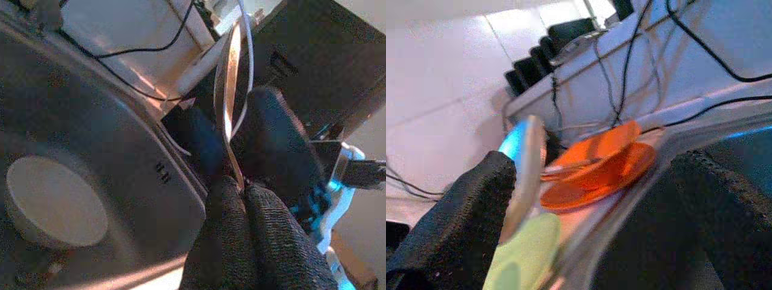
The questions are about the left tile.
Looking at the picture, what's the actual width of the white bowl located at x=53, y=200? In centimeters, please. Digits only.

15.2

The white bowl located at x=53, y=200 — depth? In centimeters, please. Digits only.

38.7

